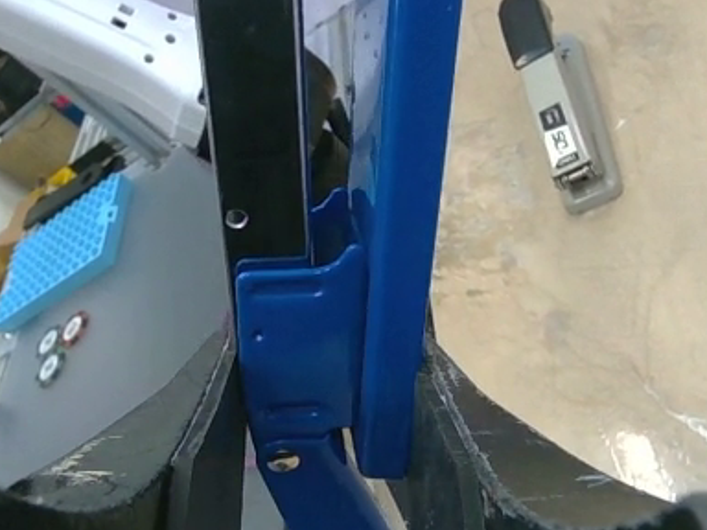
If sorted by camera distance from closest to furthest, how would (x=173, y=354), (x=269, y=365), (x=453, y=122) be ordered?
1. (x=269, y=365)
2. (x=453, y=122)
3. (x=173, y=354)

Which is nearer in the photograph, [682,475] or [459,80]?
[682,475]

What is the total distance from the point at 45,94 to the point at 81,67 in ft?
3.73

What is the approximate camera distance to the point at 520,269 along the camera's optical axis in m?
0.42

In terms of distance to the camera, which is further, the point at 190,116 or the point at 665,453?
the point at 190,116

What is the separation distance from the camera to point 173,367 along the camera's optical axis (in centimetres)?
57.2

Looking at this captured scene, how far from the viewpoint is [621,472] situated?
0.32 meters

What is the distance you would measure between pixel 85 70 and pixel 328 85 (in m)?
0.15

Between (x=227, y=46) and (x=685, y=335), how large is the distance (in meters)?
0.30

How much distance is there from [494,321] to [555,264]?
4.6 centimetres

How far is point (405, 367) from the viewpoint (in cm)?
12.0

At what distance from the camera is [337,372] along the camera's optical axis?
125 mm

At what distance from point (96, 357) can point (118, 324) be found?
3.6cm

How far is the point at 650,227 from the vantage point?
0.38 metres

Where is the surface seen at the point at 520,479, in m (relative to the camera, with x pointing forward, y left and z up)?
(0.073, -0.017, -0.022)

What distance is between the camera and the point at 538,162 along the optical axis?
1.488 feet

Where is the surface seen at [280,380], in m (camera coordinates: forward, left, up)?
(0.125, 0.013, -0.020)

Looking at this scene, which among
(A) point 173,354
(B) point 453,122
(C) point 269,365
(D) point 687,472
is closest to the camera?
(C) point 269,365

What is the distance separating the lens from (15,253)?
871 mm

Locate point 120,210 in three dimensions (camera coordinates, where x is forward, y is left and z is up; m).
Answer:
(0.771, 0.250, 0.058)

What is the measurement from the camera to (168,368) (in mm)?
576

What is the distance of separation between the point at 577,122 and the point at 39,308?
24.08 inches

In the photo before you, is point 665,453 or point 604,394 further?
point 604,394
